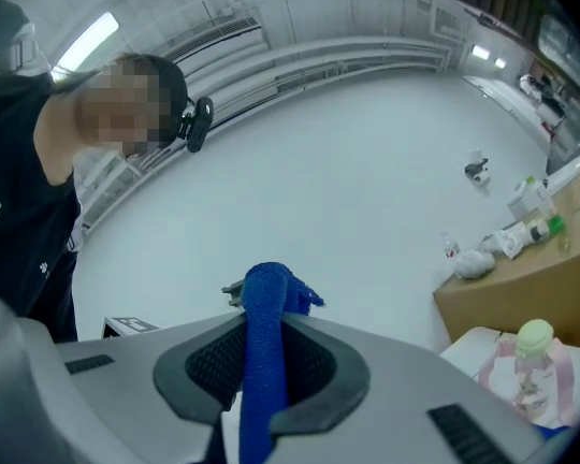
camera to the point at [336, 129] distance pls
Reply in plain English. From the lens, the point at [336, 129] is about 1.153 m away.
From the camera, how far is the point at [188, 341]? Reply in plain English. Seen from the camera, the point at [188, 341] lies at a depth of 0.055 m.
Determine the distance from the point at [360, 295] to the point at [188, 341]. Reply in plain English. From the point at [360, 295] to the point at [188, 341] it is 0.780 m.
